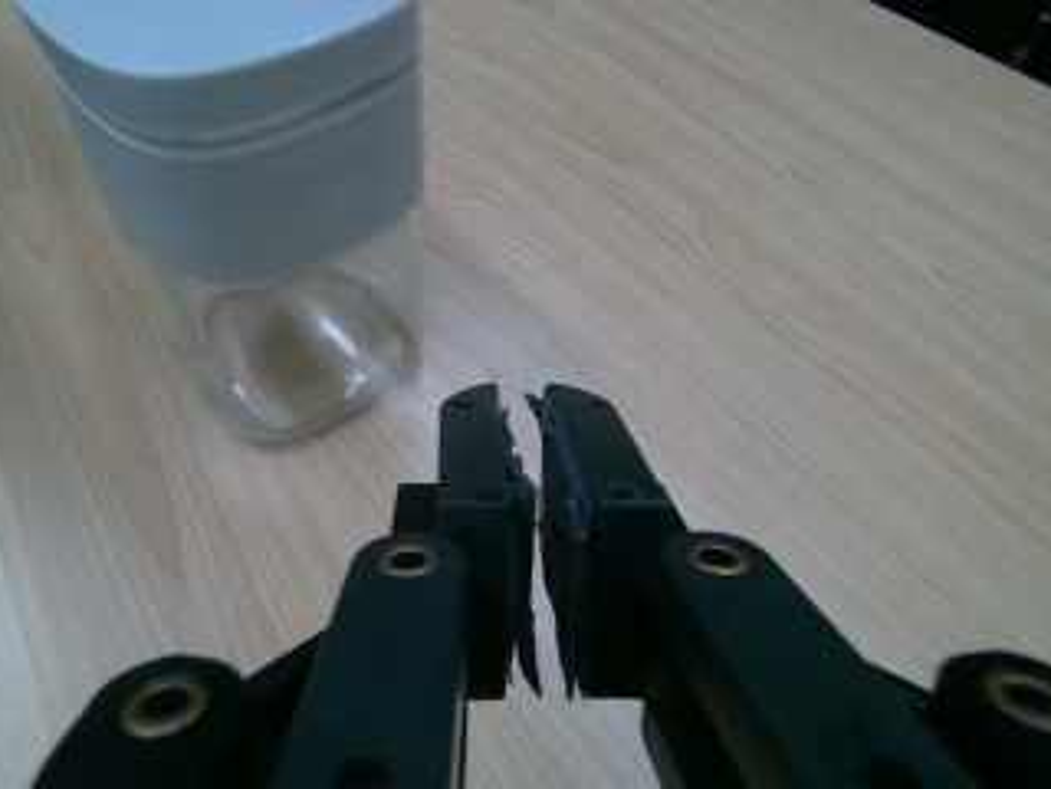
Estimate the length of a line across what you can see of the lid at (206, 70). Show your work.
True size ≈ 6.6 cm
Endpoints: (57, 70), (395, 70)
Apparent size = 395 − 57 = 338 px
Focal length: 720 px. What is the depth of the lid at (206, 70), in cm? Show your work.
Depth = focal length × true size / apparent size = 720 × 6.6 / 338 = 14.1 cm
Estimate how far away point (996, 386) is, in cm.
24.9
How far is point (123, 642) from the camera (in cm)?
18.1
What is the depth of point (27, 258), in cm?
26.5
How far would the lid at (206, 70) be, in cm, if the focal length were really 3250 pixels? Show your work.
Depth = focal length × true size / apparent size = 3250 × 6.6 / 338 = 63.5 cm
